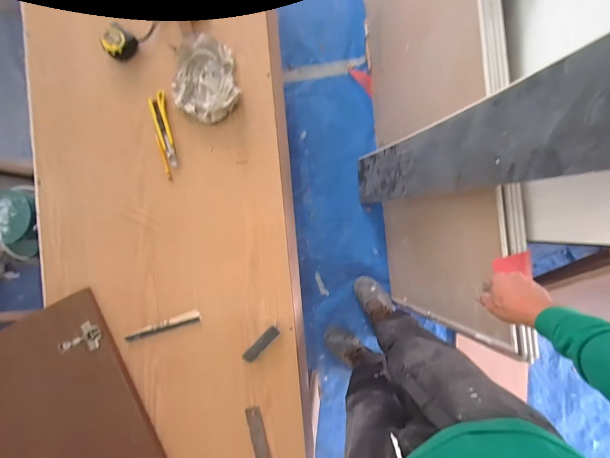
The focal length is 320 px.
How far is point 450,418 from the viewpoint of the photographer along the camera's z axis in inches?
19.18

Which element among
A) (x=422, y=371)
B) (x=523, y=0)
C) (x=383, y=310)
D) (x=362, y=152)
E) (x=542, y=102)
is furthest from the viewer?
(x=362, y=152)

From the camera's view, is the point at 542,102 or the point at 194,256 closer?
the point at 542,102

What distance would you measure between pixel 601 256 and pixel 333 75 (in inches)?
43.02

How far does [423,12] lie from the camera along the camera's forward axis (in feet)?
3.052

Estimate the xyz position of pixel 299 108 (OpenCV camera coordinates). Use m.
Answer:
(-0.022, -0.515, 1.355)

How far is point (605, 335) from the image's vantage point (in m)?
0.386

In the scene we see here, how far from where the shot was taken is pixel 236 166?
73.6 centimetres

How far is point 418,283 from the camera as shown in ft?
3.591

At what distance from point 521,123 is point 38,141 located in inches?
43.08

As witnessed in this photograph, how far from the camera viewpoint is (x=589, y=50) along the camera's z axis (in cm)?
43.8

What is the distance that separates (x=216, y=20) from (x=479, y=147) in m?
0.656

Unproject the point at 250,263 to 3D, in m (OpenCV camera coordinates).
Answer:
(-0.128, 0.081, 0.740)

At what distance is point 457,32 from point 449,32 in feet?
0.068

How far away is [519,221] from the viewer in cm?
70.1

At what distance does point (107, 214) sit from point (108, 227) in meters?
0.035

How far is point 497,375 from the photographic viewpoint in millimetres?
1297

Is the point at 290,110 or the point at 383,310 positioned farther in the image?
the point at 290,110

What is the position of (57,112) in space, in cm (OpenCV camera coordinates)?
(-63.4, -29.8, 80.9)

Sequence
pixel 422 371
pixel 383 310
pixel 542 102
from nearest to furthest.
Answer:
1. pixel 542 102
2. pixel 422 371
3. pixel 383 310

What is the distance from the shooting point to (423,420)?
0.523 metres

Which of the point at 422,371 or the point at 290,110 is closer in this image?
the point at 422,371

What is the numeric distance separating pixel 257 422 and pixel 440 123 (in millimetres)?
840
